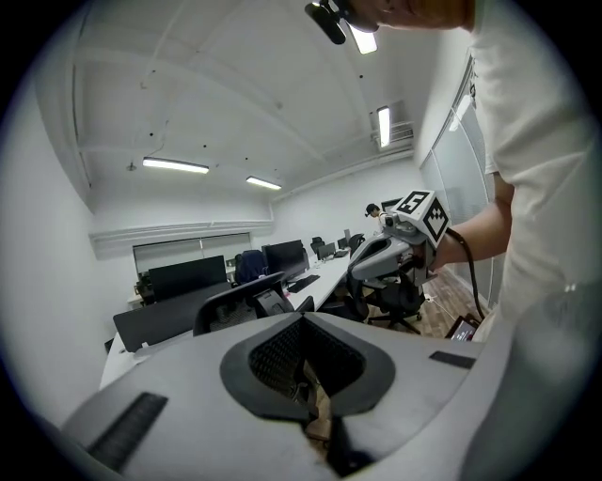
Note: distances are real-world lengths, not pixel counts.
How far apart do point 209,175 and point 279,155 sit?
213.0 centimetres

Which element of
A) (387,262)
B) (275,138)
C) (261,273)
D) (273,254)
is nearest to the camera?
(387,262)

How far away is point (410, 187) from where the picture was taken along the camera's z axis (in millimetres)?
3283

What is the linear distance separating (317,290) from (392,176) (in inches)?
160.54

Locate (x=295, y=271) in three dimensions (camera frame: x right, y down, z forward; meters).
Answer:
(-0.070, 0.359, 1.664)

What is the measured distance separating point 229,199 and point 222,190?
378 millimetres

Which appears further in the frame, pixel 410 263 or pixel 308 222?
pixel 308 222

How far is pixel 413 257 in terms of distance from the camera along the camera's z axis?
202mm

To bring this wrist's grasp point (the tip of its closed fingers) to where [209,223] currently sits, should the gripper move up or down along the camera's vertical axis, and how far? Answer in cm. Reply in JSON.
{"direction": "up", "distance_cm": 57.0}

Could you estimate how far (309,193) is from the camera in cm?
482.5

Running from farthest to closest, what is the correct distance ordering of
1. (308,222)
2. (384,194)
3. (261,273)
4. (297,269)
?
(308,222) > (384,194) > (261,273) > (297,269)

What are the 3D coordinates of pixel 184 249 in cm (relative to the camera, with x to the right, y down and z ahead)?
(-334.3, 24.0, 338.4)

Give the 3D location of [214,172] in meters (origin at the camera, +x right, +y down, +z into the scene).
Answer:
(-2.501, -1.988, 3.483)

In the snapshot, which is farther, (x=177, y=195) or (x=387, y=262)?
(x=177, y=195)

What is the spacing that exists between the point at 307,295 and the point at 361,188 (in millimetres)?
3895

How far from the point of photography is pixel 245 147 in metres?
2.942

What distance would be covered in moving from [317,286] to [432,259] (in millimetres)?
1291

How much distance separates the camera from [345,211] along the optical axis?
168.84 inches

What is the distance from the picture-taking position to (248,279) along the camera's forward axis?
6.768 ft

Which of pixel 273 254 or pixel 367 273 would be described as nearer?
pixel 367 273

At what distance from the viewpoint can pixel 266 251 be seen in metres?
1.273

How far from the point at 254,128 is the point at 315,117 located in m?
1.322

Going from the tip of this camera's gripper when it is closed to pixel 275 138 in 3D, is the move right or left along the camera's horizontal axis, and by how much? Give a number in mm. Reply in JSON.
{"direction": "left", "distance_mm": 638}

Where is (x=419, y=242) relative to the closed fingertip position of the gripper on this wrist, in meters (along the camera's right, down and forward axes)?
(0.171, -0.051, 0.069)

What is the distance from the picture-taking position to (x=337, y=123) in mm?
2724

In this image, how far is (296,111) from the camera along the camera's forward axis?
2223 mm

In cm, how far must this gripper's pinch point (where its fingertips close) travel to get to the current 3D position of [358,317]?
145.7
